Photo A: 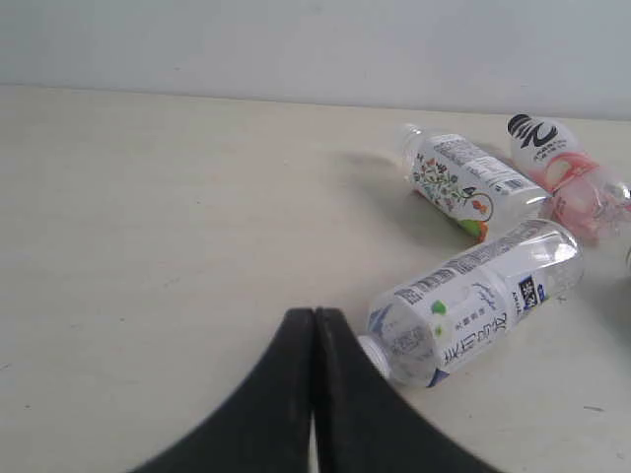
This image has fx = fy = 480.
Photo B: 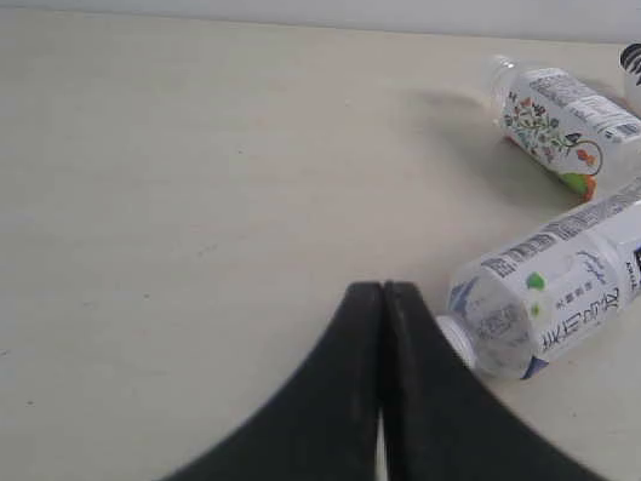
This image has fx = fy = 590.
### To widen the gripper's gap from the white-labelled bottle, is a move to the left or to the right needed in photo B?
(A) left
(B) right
A

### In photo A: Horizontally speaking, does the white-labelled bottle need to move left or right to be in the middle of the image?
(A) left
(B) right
A

